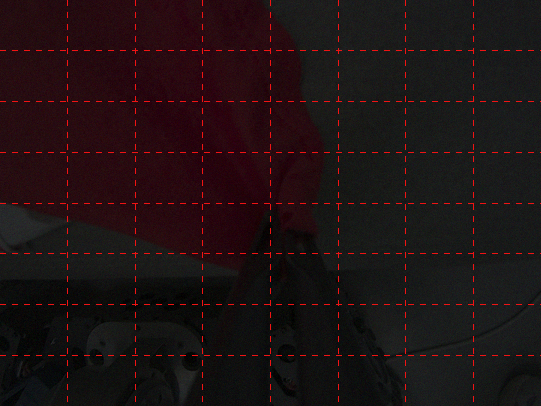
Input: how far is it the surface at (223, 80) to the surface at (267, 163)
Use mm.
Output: ~37 mm
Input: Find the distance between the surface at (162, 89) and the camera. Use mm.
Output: ~116 mm
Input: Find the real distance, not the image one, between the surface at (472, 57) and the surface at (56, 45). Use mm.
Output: ~171 mm
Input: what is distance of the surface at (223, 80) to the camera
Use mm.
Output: ~109 mm
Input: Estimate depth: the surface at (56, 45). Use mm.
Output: ~115 mm
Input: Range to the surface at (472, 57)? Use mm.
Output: ~100 mm
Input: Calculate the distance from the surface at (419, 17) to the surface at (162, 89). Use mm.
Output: ~106 mm
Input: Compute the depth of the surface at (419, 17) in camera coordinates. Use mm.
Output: ~99 mm
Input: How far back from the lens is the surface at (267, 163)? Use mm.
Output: ~113 mm
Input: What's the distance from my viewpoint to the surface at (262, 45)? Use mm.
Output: ~104 mm
